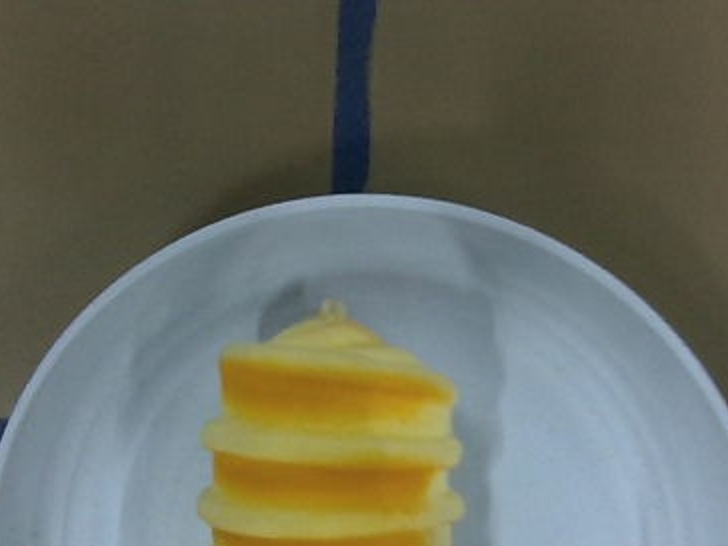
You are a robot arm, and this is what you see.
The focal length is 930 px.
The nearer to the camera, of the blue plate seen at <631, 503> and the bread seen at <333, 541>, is the bread.
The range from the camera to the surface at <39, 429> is 241 mm.
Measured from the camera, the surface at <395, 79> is 246 mm away.
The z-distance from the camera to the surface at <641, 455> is 239 mm.
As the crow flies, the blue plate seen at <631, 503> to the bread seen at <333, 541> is 85 mm.
